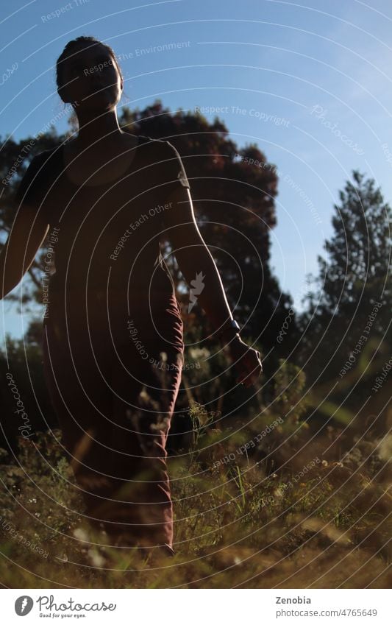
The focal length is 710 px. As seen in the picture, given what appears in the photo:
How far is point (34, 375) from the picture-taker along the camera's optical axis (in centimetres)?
1043

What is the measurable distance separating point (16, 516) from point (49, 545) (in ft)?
2.32

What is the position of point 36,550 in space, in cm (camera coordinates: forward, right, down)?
(401, -90, 134)

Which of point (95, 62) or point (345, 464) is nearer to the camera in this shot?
point (95, 62)

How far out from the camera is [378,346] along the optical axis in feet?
28.5

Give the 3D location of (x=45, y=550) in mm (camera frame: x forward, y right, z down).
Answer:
(4004, -844, 1336)

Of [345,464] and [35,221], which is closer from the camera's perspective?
[35,221]

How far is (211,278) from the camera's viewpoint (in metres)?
3.65

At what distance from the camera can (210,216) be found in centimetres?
1203

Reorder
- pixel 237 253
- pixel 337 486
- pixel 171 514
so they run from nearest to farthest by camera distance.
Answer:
pixel 171 514 < pixel 337 486 < pixel 237 253

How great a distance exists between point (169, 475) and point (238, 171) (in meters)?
9.11

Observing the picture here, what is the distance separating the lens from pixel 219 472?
4688mm

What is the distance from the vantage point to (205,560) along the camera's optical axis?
12.1ft

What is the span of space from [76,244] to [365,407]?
4.64m

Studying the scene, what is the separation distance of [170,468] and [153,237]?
6.81 ft

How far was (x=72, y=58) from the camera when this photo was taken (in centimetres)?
399

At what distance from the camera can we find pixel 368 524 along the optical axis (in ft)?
14.1

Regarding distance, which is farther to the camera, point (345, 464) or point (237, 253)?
point (237, 253)

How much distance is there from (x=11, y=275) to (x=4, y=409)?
5.62 metres

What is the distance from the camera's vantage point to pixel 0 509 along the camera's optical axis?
487cm

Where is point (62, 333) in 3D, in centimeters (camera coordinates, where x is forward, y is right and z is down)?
(374, -70, 11)

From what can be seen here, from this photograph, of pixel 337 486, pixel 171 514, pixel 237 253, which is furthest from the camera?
pixel 237 253

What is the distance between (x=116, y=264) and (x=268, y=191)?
30.1 feet
